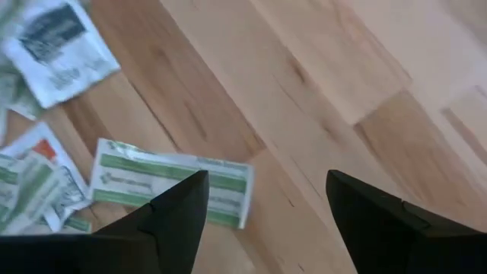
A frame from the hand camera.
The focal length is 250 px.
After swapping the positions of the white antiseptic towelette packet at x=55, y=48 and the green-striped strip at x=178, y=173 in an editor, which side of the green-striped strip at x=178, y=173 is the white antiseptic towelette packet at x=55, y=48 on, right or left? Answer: right
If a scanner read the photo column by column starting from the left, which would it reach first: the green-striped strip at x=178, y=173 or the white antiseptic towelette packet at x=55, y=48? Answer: the white antiseptic towelette packet
